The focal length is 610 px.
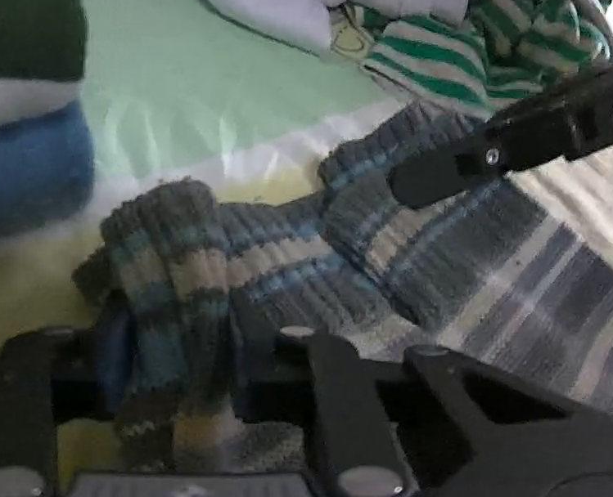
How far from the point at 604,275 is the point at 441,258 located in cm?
7.9

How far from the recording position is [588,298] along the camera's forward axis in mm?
224

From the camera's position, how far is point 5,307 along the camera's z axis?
0.546 feet

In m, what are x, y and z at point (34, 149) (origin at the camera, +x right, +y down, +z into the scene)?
(-0.078, -0.027, 0.161)

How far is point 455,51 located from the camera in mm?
320

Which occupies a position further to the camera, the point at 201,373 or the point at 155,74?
the point at 155,74

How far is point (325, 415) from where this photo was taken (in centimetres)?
8.3

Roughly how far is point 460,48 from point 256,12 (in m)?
0.116

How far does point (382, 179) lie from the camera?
0.229 metres

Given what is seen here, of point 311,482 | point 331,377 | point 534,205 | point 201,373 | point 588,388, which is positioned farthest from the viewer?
point 534,205

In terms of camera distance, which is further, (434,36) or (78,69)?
(434,36)

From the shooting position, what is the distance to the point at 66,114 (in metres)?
0.165

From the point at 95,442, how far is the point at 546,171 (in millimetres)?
267

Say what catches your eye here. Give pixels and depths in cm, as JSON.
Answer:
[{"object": "grey-and-blue striped knit sweater", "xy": [340, 259], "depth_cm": 20.5}]

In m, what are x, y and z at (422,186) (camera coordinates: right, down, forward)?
(0.042, -0.021, 0.218)

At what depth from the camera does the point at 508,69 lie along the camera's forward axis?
34.5cm

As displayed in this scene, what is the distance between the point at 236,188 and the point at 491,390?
0.158 meters

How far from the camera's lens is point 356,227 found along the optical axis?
0.215 metres
